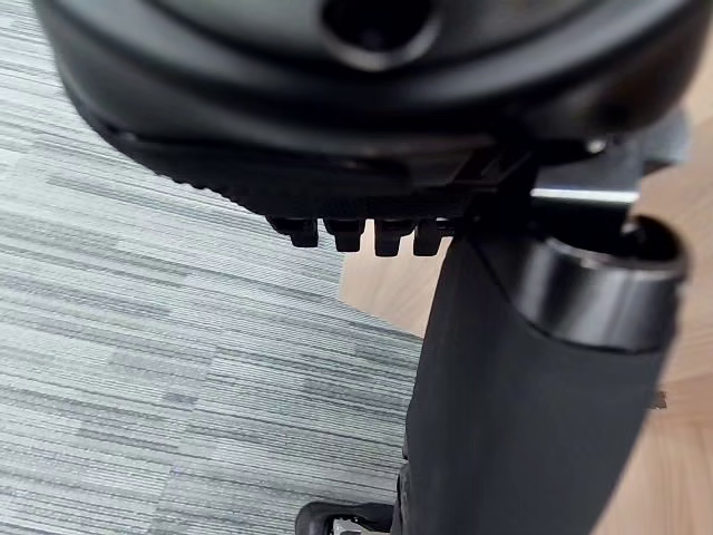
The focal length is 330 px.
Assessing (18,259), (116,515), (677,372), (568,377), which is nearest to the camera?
(568,377)

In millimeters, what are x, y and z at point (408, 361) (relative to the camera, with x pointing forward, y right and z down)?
(604, 68, 139)

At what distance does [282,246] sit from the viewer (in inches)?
25.72

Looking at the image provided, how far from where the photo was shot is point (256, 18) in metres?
0.04

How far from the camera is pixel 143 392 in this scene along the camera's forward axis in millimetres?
507

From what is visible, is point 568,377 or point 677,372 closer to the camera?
point 568,377

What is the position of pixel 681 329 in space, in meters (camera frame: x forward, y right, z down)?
(0.306, 0.288, 0.041)

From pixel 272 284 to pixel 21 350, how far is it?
1.248 ft

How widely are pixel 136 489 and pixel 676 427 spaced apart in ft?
2.65

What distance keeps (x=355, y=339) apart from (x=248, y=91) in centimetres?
57.8

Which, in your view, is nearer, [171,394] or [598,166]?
[598,166]

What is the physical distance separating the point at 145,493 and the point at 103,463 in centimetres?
7.4

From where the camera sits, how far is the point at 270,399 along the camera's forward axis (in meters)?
0.54

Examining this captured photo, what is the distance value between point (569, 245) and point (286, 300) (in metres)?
0.59

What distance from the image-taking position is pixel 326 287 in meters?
0.64

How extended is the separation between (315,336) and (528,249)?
1.873 feet

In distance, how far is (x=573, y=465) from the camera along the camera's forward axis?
4.6 centimetres

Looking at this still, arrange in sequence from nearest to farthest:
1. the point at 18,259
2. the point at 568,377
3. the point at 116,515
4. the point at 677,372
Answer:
the point at 568,377
the point at 677,372
the point at 116,515
the point at 18,259

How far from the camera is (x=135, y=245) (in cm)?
59.9

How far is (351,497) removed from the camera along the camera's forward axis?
1.649 ft

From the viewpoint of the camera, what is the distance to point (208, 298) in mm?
584

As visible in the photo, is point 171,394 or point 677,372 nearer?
point 677,372

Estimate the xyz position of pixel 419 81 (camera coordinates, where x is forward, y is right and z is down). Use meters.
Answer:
(0.039, 0.006, -0.024)
